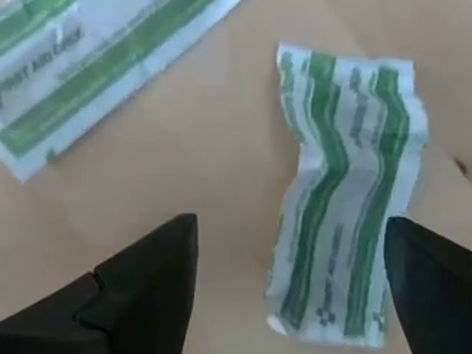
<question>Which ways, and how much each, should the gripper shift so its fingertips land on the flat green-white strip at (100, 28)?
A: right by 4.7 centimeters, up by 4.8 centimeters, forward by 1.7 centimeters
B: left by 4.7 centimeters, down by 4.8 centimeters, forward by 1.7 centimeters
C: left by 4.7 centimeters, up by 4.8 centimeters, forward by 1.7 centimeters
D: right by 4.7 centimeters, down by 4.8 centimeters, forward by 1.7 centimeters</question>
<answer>C</answer>
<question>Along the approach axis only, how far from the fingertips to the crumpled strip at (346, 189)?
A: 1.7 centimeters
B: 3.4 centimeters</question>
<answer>A</answer>
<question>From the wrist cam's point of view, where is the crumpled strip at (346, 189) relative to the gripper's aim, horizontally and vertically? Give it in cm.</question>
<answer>Right by 1.4 centimeters, up by 0.7 centimeters.</answer>
